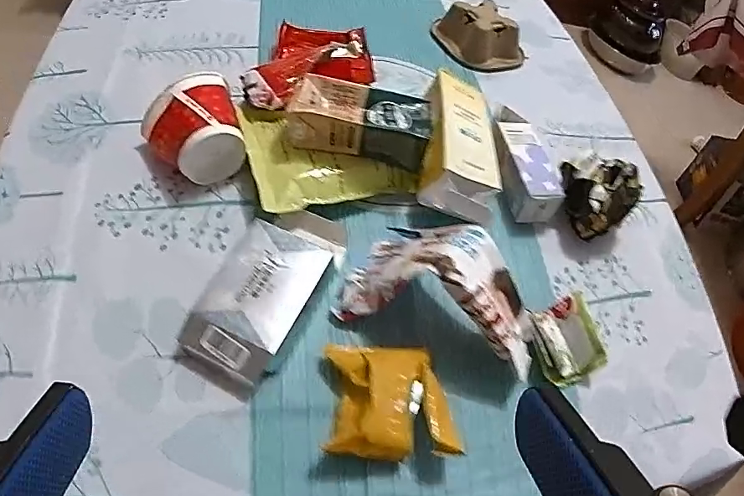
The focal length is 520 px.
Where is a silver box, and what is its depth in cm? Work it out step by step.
Position in the image: (253, 302)
Edge pixels: (223, 264), (303, 313)
Apparent size = sqrt((303 - 223)^2 + (313 - 264)^2) = 94 px
Physical size: about 6.2 cm
Depth = focal length * physical size / apparent size = 520 * 6.2 / 94 = 34.3 cm
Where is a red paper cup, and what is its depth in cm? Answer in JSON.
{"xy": [193, 130], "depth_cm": 36.2}
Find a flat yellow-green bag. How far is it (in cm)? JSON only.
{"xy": [317, 172], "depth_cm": 38.0}
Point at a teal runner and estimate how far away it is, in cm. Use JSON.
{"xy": [350, 482], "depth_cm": 27.9}
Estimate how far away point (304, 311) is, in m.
0.323
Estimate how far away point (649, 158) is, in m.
1.412
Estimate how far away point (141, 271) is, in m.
0.352
